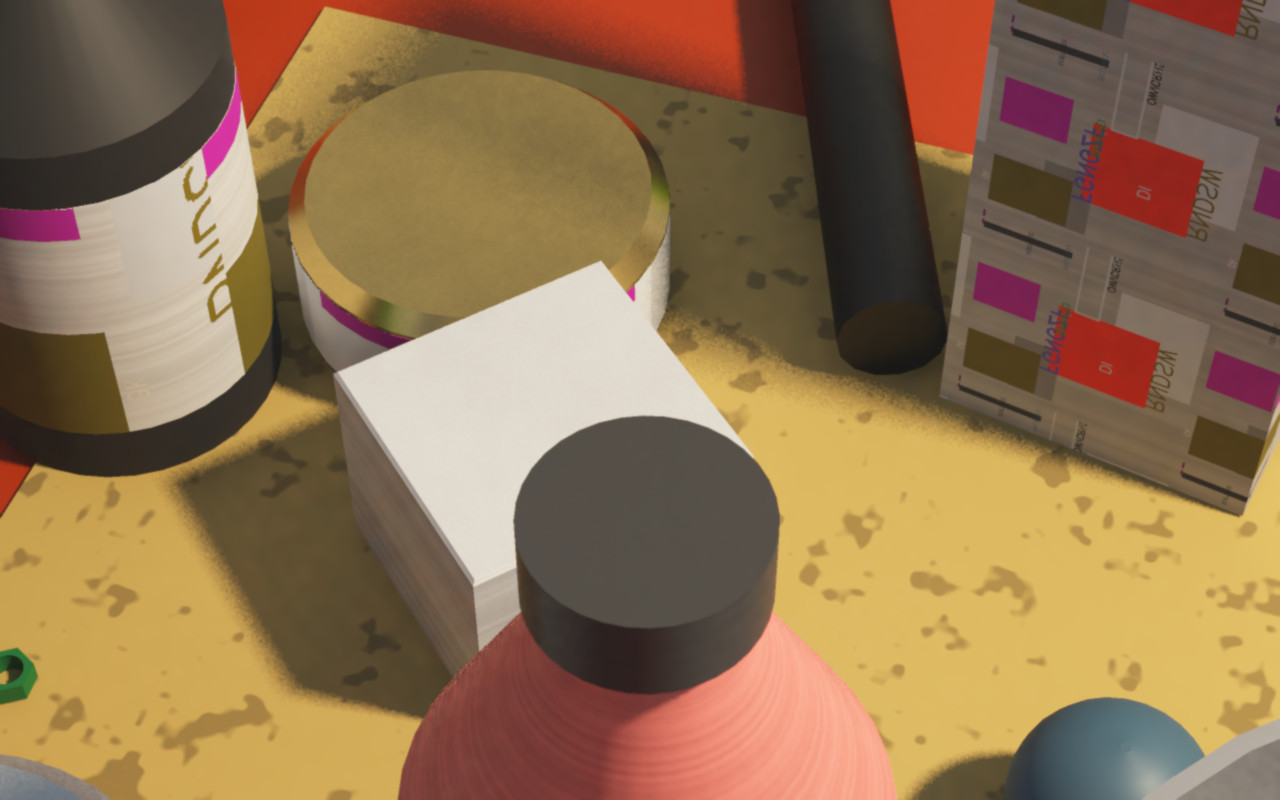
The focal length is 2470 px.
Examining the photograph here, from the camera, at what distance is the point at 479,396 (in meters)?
0.486

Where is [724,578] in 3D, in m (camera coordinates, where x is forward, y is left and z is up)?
(0.271, -0.009, -0.020)

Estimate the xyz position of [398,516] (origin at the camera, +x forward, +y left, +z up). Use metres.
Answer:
(0.490, 0.048, -0.023)

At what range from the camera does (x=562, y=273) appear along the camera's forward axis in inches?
20.85

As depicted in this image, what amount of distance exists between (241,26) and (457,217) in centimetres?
12.7

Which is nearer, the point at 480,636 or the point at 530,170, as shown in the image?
the point at 480,636

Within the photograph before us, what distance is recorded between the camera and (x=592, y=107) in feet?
1.847

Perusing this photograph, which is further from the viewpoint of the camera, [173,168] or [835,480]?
[835,480]

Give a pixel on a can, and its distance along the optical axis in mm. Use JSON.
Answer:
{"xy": [470, 208], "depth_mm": 542}

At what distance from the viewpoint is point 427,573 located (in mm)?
487

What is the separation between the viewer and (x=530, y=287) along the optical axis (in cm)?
52.7

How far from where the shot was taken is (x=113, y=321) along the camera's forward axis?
19.74 inches

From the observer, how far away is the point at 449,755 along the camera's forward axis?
1.017 feet

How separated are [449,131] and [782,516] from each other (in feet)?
0.382

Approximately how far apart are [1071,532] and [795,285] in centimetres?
9.1

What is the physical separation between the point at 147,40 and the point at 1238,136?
0.206 meters

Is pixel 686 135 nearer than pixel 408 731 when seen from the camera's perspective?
No

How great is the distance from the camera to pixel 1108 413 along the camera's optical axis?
1.733 ft
